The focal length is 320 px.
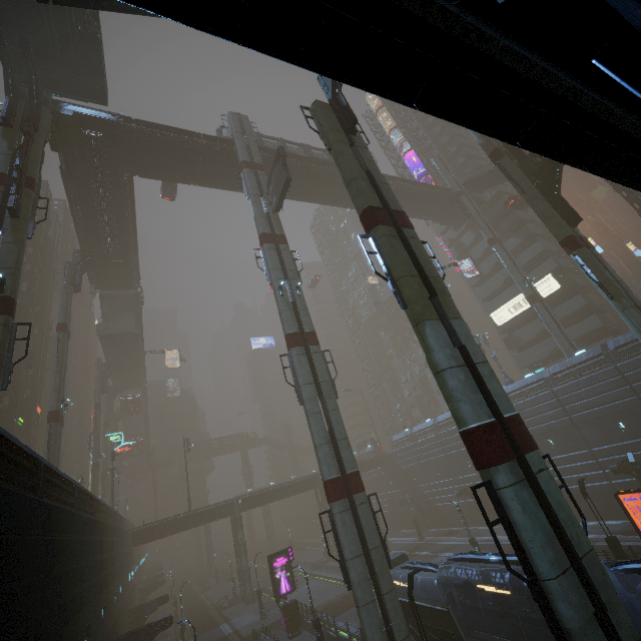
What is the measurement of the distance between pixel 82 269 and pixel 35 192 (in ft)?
67.3

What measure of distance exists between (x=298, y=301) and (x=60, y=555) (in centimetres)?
1680

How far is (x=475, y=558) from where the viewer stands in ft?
50.0

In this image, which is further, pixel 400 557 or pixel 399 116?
pixel 399 116

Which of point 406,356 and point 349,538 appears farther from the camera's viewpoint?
point 406,356

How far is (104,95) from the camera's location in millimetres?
24875

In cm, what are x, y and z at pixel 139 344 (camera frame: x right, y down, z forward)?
(-2993, 390, 5306)

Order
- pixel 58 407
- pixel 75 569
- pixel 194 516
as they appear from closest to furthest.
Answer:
pixel 75 569
pixel 58 407
pixel 194 516

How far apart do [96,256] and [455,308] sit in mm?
41114

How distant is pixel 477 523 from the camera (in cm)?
4159

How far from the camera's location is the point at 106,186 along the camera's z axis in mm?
31125

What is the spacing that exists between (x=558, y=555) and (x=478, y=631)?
11031mm

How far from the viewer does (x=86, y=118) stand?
1040 inches

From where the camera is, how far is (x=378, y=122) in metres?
72.9

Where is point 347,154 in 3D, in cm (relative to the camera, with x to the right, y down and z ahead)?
(123, -769, 1486)

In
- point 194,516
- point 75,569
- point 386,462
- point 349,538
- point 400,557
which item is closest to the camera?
point 75,569

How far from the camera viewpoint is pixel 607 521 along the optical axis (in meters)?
29.4

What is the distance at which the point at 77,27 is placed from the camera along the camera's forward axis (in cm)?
2175

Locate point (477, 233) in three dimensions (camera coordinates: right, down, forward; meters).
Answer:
(25.63, -14.17, 52.41)

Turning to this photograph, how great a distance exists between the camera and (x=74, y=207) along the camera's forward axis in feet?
108

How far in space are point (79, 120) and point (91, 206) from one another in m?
9.01

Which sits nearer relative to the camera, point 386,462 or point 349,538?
point 349,538

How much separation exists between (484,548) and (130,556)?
39.4 m
